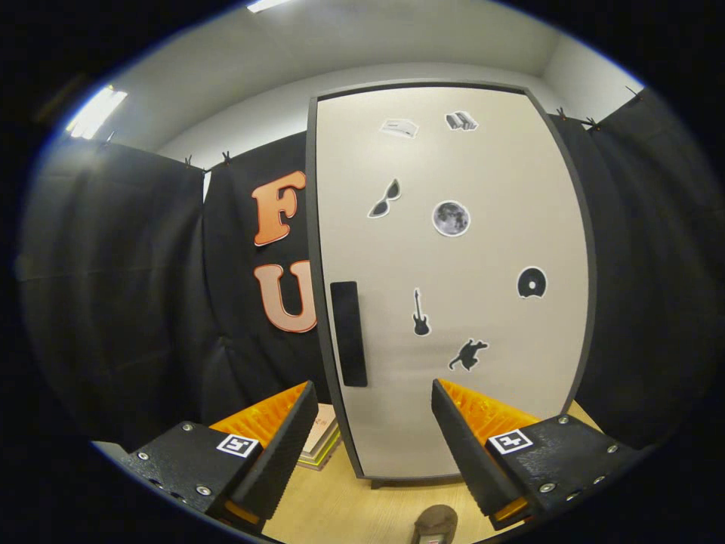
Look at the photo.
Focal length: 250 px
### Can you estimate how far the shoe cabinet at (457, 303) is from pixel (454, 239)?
92 millimeters

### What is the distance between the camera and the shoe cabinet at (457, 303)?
290 millimeters

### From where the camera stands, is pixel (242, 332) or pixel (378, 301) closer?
pixel (378, 301)

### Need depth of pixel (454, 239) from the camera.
291 millimeters

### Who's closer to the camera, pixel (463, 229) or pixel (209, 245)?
pixel (463, 229)

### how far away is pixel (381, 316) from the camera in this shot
311 millimeters

